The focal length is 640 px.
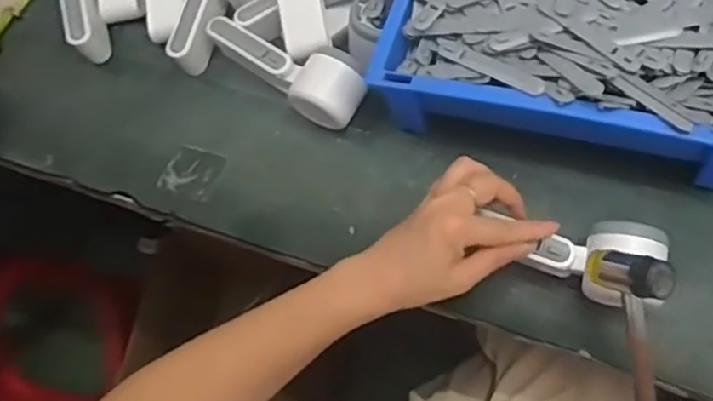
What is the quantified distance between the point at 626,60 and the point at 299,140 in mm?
295

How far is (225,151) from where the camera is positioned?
607 millimetres

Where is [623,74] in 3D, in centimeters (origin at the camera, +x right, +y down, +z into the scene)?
(20.0, -9.3, 44.4)

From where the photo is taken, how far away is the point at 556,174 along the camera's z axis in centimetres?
53.5

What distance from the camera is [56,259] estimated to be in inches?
54.31

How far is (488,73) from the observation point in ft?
1.566

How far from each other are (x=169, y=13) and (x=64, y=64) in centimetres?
12.1

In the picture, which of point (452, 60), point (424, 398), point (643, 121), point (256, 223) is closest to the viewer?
point (643, 121)

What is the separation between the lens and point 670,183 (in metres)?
0.498

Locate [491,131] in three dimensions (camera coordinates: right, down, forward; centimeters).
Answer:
(12.4, -6.2, 56.4)

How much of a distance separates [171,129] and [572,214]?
0.372 m

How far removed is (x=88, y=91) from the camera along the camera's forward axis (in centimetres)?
66.7

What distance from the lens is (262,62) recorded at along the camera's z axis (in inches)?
22.89

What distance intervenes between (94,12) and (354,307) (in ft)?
1.374

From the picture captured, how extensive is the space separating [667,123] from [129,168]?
46.9 cm

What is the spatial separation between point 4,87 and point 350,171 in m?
0.372

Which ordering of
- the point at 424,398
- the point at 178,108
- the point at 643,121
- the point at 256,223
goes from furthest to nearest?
the point at 424,398 > the point at 178,108 > the point at 256,223 > the point at 643,121

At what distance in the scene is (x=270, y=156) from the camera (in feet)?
1.951

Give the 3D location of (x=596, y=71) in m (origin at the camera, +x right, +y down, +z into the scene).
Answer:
(0.182, -0.096, 0.450)

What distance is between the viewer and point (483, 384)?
2.231 feet

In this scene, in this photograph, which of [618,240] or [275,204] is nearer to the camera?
[618,240]

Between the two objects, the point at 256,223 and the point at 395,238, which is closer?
the point at 395,238
